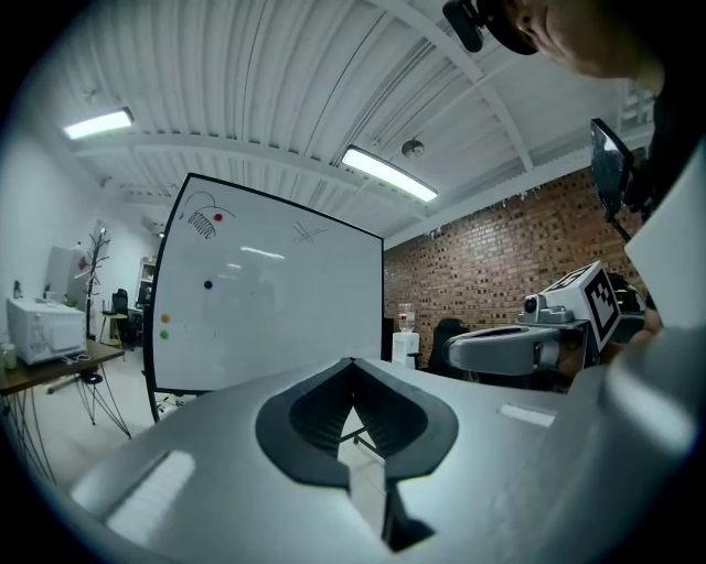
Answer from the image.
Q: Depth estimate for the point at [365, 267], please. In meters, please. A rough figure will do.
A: Approximately 1.05 meters.
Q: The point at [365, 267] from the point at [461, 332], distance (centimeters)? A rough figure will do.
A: Approximately 160 centimeters.
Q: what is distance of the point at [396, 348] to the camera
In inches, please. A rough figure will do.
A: Approximately 95 inches.
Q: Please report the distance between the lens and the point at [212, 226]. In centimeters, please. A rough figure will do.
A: Approximately 55 centimeters.
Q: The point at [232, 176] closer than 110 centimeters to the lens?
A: No.
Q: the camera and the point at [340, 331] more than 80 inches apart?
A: No.
